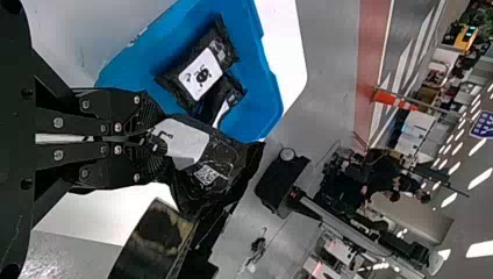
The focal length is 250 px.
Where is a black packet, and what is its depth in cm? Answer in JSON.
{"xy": [188, 79], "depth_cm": 37.1}
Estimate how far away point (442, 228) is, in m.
5.487
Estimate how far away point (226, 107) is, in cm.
44.3
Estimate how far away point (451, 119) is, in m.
7.481
